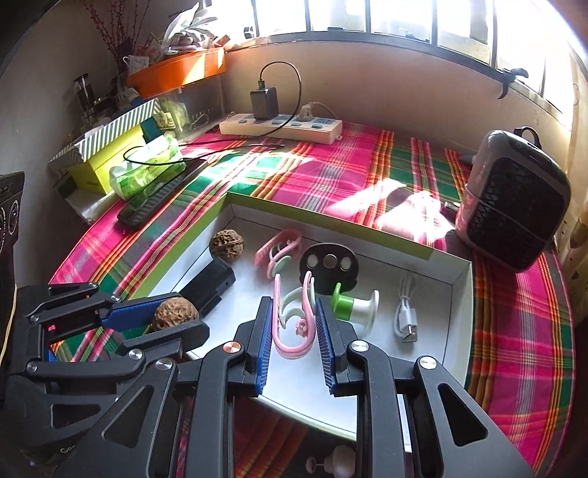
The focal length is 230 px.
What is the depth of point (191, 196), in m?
0.285
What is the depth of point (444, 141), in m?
0.367
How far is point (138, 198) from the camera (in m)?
0.291
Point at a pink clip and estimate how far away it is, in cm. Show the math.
Position in the image: (276, 251)
Edge pixels: (269, 240), (289, 261)
Span in the image = √((289 − 269)² + (261 − 240)²) = 29 px
True span ≈ 2.5 cm
Distance = focal length × true span / span in the image = 230 × 2.5 / 29 = 19.8 cm
